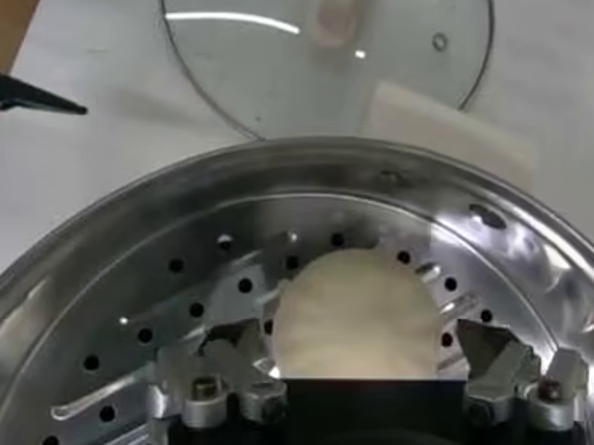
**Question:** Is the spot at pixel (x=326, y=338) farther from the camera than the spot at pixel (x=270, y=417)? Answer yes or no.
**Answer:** Yes.

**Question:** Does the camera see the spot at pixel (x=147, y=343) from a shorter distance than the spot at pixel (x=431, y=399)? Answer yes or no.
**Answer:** No.

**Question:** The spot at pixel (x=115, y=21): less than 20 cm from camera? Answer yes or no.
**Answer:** No.

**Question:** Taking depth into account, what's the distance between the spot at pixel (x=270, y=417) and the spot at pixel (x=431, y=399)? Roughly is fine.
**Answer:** 5 cm.

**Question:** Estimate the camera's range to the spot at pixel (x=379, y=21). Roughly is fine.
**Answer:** 44 cm.

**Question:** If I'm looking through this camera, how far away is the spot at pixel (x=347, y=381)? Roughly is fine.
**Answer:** 16 cm.

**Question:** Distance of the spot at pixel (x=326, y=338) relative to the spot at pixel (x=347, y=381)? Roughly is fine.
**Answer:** 5 cm.

